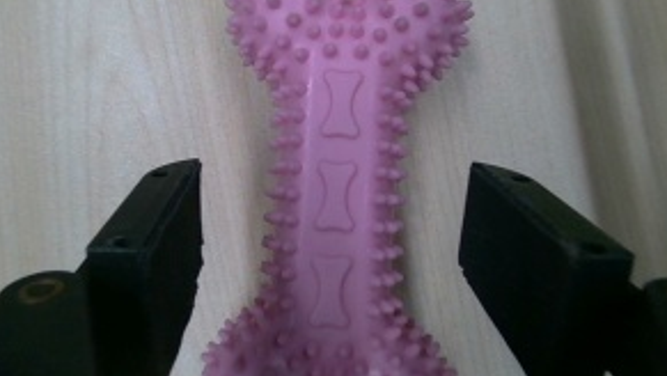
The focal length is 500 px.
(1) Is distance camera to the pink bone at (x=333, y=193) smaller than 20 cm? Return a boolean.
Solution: true
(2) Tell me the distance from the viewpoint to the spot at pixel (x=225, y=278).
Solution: 13.8 cm
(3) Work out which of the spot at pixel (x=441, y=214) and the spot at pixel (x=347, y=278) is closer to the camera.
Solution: the spot at pixel (x=347, y=278)
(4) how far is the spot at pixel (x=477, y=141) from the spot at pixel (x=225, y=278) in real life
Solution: 7.9 cm
